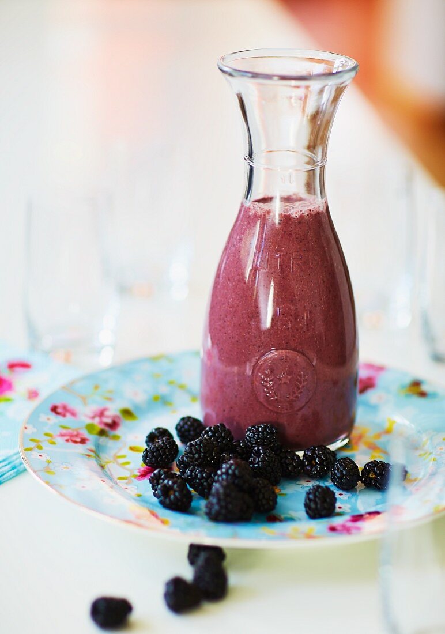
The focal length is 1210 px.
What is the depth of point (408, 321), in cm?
87.8
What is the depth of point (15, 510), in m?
0.61
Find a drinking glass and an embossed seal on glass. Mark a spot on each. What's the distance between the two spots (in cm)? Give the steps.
Drinking glass: at (70, 279), depth ≈ 81.5 cm
Embossed seal on glass: at (284, 380), depth ≈ 62.4 cm
Offset across the image ≈ 14.7 cm
Depth offset = 81.5 − 62.4 = 19.1 cm
Distance = √(offset across the image² + depth offset²) = √(14.7² + 19.1²) = 24.1 cm
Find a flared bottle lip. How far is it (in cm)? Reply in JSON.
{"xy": [285, 64], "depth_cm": 63.1}
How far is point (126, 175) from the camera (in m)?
0.91
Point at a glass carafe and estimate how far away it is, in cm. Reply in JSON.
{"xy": [283, 261], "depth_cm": 61.6}
